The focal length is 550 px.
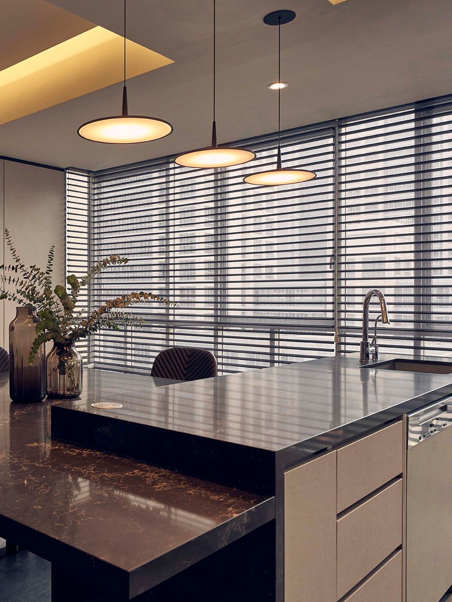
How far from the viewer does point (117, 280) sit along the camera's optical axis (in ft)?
17.7

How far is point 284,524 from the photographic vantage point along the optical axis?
1.11m

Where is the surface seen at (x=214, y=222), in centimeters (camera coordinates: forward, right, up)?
(460, -10, 66)

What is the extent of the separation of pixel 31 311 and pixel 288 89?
83.7 inches

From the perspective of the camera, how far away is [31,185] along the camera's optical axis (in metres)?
5.07

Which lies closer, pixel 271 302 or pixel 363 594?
pixel 363 594

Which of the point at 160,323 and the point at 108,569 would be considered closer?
the point at 108,569

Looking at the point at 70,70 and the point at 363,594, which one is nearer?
the point at 363,594

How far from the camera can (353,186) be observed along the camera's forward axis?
3.82m

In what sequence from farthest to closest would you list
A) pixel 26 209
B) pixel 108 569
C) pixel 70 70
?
1. pixel 26 209
2. pixel 70 70
3. pixel 108 569

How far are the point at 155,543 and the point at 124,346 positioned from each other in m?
4.57

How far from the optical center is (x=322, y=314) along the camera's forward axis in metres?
3.94

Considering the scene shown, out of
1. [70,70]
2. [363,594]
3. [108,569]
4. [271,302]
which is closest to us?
[108,569]

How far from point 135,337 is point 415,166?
2.94 meters

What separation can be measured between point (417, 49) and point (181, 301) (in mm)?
2736

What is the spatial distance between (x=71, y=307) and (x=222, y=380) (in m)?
0.60

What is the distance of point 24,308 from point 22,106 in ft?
7.72

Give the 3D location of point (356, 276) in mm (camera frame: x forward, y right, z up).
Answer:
(3760, 899, 168)

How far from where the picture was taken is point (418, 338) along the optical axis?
3500 mm

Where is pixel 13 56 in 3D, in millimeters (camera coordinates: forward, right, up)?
(3266, -1263, 1453)

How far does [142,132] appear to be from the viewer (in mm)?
2062

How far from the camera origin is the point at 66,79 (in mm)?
3514

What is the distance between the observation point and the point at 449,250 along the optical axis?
3.38 m
